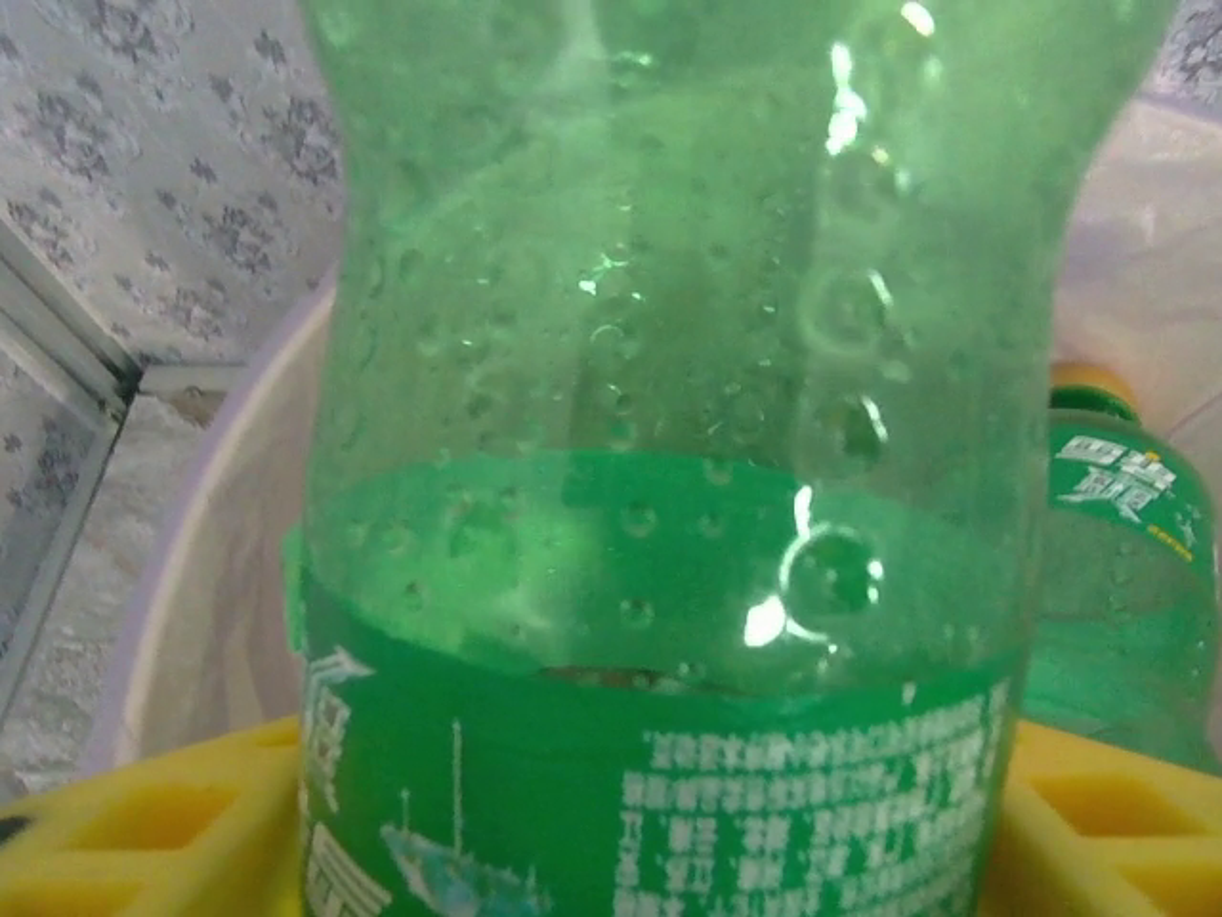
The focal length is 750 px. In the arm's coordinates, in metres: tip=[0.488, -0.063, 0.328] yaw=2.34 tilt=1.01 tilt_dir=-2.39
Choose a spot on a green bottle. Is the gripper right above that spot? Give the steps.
Green bottle: pixel (673, 715)
Where the gripper would land: (630, 741)
Gap right in the picture ≈ 0.002 m
Gap up in the picture ≈ -0.008 m, ignoring height (the point only appears above the landing spot because of the viewpoint)
Picture right, in the arm's axes = (cos(yaw), sin(yaw)) = (cos(2.34), sin(2.34)) = (-0.696, 0.718)
Picture up, in the arm's axes = (-sin(yaw), cos(yaw)) = (-0.718, -0.696)
Move = gap right * picture right + gap up * picture up = 0.002 * (-0.696, 0.718) + (-0.008) * (-0.718, -0.696) = (0.004, 0.007) m
New position = tip + move = (0.488, -0.063) + (0.004, 0.007) = (0.492, -0.056) m
Distance to move = sqrt(0.004^2 + 0.007^2) = 0.008 m
Lined up (within 0.02 m)? 0.008 < 0.02, so yes
